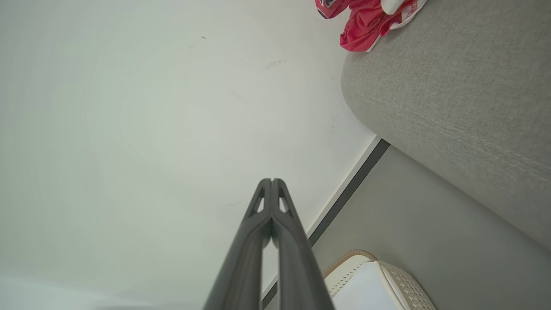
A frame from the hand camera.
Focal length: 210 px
* **nearest pick (the point at (362,31), the point at (342,259)):** the point at (362,31)
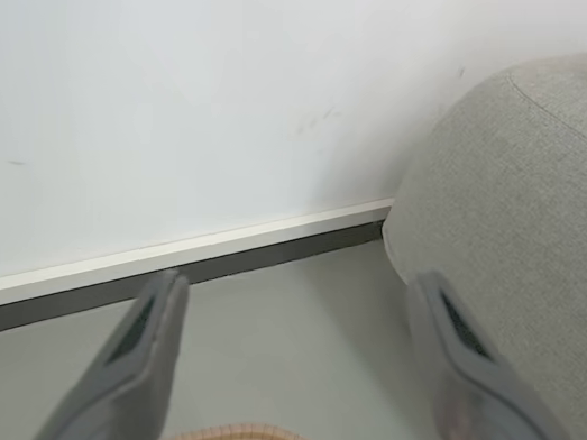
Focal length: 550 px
* **nearest pick (the point at (497,119), the point at (430,70)):** the point at (497,119)
